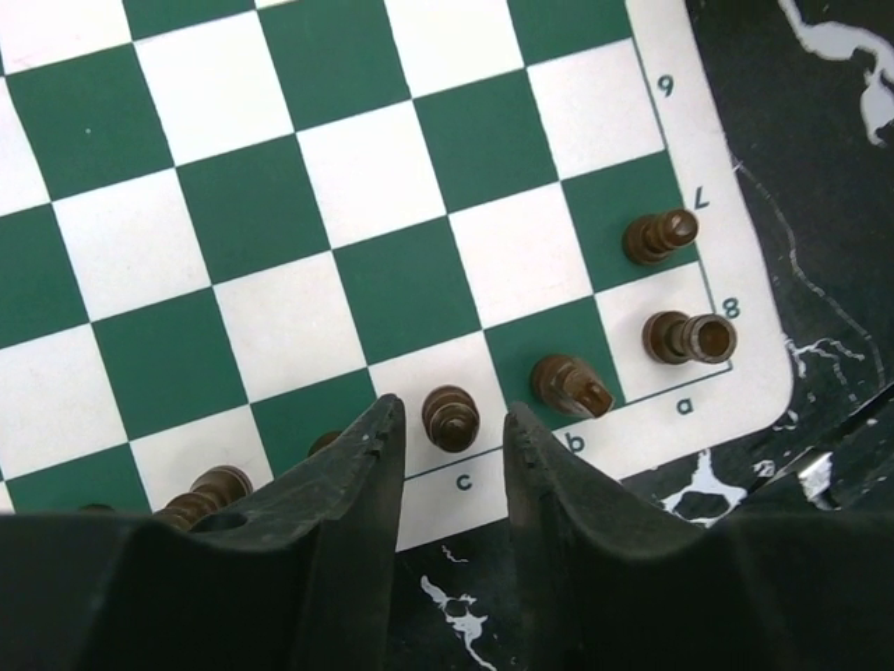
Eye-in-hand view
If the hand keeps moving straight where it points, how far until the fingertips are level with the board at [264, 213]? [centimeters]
In the pointing direction, the distance still to close between the jaws and the board at [264, 213] is 6.3 cm.

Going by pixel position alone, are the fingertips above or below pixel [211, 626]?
In the picture, the fingertips are above pixel [211, 626].

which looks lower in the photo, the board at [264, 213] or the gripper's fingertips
In the photo, the gripper's fingertips appear lower than the board at [264, 213].

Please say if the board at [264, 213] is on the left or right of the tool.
Measured against the claw, the board at [264, 213] lies left.

